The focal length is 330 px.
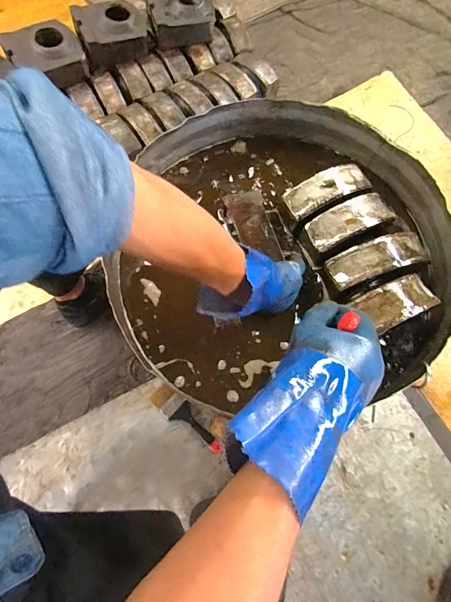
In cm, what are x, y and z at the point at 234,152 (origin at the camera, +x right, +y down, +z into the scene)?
(2.0, -31.0, 70.1)

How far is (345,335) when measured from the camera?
0.30 meters

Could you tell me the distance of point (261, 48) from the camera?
133.6cm

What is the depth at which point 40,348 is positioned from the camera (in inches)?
34.39

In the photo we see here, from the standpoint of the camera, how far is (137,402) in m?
0.81

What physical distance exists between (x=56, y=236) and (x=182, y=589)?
0.810ft

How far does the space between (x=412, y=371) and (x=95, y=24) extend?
1227 mm

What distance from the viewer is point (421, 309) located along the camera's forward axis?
0.50m

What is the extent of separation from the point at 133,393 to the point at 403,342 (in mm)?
609

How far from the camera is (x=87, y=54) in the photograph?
97.4 centimetres

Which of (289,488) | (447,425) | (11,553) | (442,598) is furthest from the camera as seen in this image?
(447,425)

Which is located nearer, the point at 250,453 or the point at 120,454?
the point at 250,453

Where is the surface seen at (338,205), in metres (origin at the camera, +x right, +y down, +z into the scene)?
(0.192, -0.163, 0.570)

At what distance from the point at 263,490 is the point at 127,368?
2.200 ft

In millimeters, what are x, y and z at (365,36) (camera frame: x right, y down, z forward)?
(584, -1105, 1398)

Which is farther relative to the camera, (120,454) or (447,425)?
(447,425)

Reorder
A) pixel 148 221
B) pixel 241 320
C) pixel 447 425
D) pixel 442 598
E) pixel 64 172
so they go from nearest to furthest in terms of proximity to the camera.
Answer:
1. pixel 64 172
2. pixel 148 221
3. pixel 241 320
4. pixel 442 598
5. pixel 447 425

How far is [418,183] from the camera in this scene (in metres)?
0.61

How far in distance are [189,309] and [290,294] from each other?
0.18 metres

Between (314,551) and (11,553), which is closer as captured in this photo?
(11,553)

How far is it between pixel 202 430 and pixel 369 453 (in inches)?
15.99

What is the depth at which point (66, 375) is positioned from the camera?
33.56 inches

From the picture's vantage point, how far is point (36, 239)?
0.722 feet
